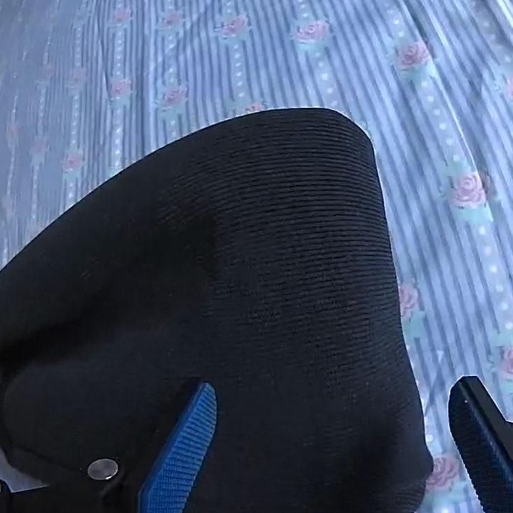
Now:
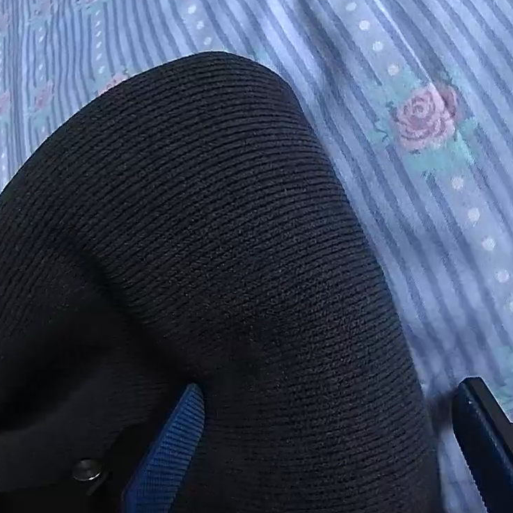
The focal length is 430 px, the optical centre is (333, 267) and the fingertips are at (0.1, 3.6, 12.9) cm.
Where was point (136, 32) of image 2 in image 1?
[276, 76]
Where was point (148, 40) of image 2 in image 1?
[286, 85]
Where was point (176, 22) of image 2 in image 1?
[310, 79]
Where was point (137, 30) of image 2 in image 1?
[276, 74]
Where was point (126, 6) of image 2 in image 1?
[265, 51]
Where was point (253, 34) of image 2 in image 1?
[367, 109]
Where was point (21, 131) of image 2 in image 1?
[146, 118]
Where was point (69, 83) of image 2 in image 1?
[206, 95]
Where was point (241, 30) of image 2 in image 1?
[359, 104]
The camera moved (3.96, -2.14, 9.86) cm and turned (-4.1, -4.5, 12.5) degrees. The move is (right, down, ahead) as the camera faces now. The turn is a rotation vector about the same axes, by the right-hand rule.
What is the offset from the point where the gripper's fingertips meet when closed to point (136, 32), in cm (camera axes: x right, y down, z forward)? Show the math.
Same point in image 1: (276, 76)
Lens distortion: too large to triangulate
Depth by eye ≈ 16.1 cm
Right of the camera ≈ -9.0 cm
Down from the camera ≈ -10.8 cm
Offset = (right, down, depth) - fingertips = (-9.0, -10.8, 16.1) - (0.1, 3.6, 12.9) = (-9.1, -14.4, 3.2) cm
If I closed now, would that point be between the fingertips? no
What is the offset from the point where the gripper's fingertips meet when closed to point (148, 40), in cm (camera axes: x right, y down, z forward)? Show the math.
Same point in image 1: (286, 85)
Lens distortion: too large to triangulate
Depth by eye ≈ 15.8 cm
Right of the camera ≈ -8.2 cm
Down from the camera ≈ -10.1 cm
Offset = (right, down, depth) - fingertips = (-8.2, -10.1, 15.8) - (0.1, 3.6, 12.9) = (-8.3, -13.7, 2.9) cm
If I closed now, would that point be between the fingertips? no
